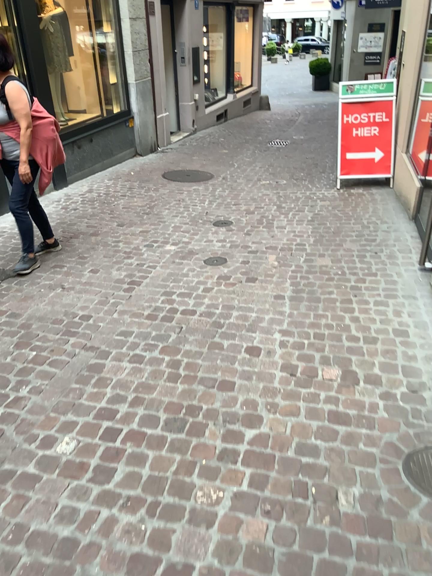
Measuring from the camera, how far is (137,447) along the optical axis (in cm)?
201

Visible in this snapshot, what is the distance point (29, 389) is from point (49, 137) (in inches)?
76.7

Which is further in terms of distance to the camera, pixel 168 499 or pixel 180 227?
pixel 180 227

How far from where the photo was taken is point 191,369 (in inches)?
99.0

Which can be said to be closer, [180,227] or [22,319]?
[22,319]

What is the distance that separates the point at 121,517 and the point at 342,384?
1.20 metres

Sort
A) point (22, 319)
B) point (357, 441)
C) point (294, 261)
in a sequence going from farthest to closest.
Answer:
point (294, 261) → point (22, 319) → point (357, 441)

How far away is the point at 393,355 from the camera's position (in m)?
2.55

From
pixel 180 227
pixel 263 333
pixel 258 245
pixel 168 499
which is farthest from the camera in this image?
pixel 180 227

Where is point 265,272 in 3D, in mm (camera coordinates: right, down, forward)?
(376, -71, 3574)

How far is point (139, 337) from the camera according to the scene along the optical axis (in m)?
2.80

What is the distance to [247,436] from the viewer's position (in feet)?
6.74

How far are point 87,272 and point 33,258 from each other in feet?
1.74

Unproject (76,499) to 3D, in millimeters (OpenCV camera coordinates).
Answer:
(-512, 804, 1770)

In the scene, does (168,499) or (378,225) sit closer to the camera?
(168,499)

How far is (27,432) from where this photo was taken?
2.10 m

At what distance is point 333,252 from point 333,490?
2.35 m

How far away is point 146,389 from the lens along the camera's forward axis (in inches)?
93.1

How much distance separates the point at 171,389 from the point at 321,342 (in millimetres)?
904

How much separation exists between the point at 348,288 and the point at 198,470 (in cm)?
183

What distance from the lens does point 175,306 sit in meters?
3.14

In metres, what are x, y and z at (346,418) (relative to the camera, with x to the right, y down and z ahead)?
(0.59, 0.61, 2.13)

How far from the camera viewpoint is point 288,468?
1888mm
